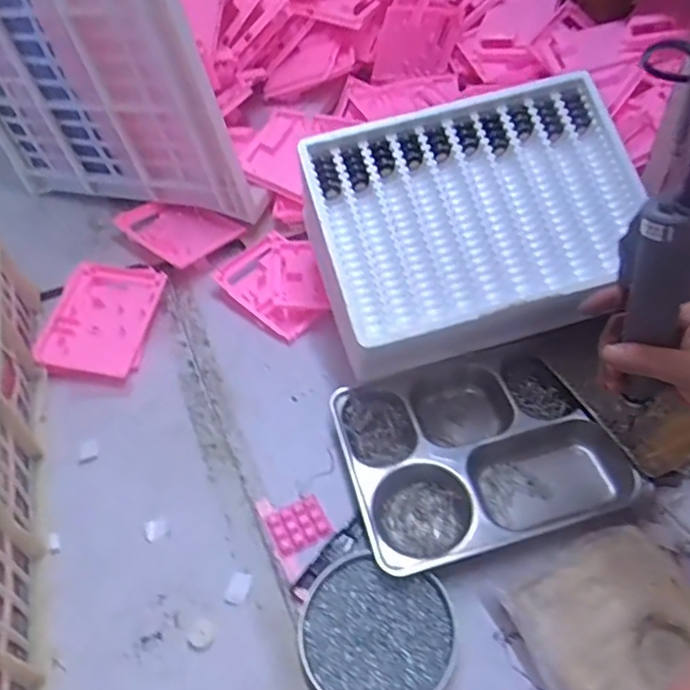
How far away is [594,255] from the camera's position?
64.2cm

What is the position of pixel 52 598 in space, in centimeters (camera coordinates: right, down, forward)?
(-28.4, 24.6, 57.1)

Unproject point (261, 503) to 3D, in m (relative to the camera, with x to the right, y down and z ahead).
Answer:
(-0.089, 0.169, 0.628)

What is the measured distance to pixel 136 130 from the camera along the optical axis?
2.726ft

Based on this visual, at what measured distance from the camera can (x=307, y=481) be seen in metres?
0.650

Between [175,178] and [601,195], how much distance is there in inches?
23.07

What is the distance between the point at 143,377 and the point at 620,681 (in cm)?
60.0

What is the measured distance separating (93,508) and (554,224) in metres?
0.591

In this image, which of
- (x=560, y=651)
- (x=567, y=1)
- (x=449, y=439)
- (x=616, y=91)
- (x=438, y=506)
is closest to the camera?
(x=560, y=651)

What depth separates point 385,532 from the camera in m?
0.597

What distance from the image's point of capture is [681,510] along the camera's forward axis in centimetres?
58.7

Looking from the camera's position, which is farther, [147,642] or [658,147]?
[658,147]

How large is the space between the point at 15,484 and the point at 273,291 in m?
0.382

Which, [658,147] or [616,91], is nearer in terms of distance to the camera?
[658,147]

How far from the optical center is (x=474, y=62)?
111.2 centimetres

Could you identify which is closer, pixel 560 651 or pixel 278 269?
pixel 560 651

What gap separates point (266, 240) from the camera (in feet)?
2.901

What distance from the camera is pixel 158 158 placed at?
2.816 feet

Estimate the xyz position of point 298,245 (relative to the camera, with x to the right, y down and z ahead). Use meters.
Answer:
(-0.068, -0.146, 0.866)

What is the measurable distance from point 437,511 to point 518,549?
0.292ft

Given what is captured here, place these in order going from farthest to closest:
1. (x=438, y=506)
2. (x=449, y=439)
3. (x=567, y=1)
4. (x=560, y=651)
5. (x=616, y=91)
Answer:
(x=567, y=1) → (x=616, y=91) → (x=449, y=439) → (x=438, y=506) → (x=560, y=651)

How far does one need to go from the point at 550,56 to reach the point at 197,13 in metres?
0.589

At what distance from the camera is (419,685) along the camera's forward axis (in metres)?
0.503
